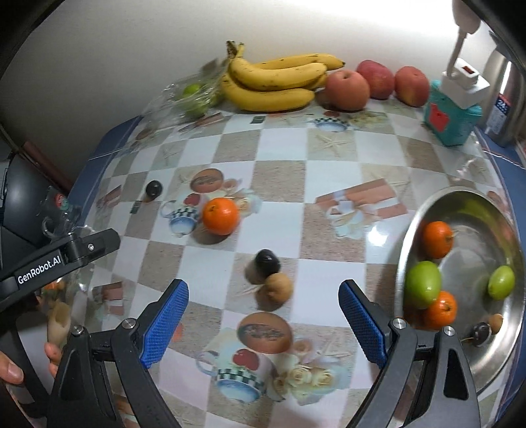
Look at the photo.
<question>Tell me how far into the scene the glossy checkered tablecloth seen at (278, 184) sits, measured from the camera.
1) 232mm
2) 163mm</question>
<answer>1)</answer>
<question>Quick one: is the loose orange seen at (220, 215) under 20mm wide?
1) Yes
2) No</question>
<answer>2)</answer>
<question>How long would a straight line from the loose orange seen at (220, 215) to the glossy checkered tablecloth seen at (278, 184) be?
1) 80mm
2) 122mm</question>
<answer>1)</answer>
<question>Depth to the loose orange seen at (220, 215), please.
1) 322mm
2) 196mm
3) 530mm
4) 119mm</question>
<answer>2)</answer>
